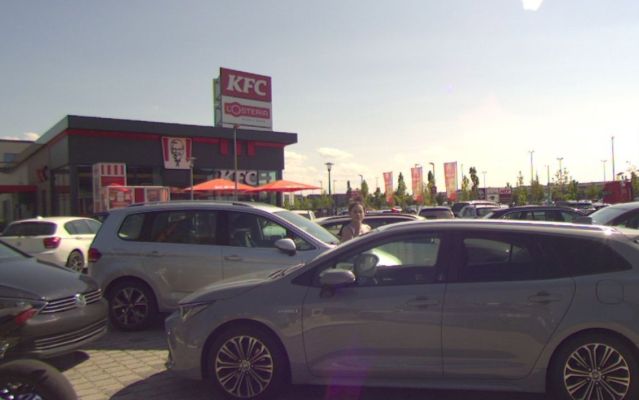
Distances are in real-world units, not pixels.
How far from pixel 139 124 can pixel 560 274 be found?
109 feet

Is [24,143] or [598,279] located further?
[24,143]

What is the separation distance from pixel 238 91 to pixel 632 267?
74780 millimetres

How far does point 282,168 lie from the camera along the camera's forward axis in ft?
137

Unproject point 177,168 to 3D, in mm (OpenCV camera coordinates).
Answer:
(-9040, -1940, 37257)

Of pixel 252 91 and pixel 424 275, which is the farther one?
pixel 252 91

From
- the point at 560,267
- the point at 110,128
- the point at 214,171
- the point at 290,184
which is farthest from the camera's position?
the point at 214,171

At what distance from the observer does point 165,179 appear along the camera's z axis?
37040 millimetres

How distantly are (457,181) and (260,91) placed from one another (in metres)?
31.6

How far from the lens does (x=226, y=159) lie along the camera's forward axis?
129ft

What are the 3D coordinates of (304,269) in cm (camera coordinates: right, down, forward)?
(-12, 54, 456)

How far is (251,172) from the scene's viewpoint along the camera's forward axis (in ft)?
132

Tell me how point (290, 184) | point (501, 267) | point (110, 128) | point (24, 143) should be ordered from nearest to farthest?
1. point (501, 267)
2. point (110, 128)
3. point (290, 184)
4. point (24, 143)

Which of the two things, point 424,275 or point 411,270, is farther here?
point 411,270

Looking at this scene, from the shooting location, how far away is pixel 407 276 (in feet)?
19.1

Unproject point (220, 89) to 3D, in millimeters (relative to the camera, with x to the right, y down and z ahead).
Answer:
(-12619, -13737, 74388)

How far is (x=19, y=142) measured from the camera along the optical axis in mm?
66371

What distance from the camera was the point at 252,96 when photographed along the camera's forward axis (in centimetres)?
7776

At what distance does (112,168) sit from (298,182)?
455 inches

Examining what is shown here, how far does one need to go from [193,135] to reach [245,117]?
40.1 meters

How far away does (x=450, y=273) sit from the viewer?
428 cm

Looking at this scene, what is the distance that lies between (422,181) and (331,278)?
6499 centimetres

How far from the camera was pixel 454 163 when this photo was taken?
61260mm
